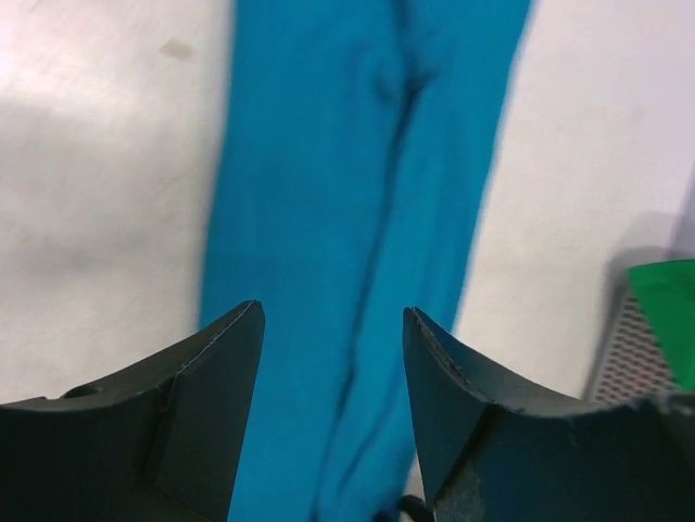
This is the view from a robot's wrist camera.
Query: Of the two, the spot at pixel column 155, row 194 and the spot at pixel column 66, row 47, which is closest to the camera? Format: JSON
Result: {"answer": "spot at pixel column 66, row 47"}
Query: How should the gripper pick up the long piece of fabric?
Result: Pinch a raised fold gently and lift slowly so the fabric doesn't snag or slip.
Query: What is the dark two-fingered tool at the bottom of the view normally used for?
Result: It is used for grasping and holding objects between its two fingers.
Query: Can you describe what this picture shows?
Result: A dark two-fingered gripper is above a long piece of blue cloth with creases on a pale surface, with a bright green item and a grey mesh-like object at the right edge.
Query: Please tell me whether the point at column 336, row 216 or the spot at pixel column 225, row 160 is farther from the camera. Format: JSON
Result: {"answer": "point at column 336, row 216"}
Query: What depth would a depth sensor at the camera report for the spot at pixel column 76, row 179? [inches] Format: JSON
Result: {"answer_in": 7.2}
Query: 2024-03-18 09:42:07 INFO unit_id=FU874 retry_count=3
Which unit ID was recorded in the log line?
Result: The unit ID recorded is FU874.
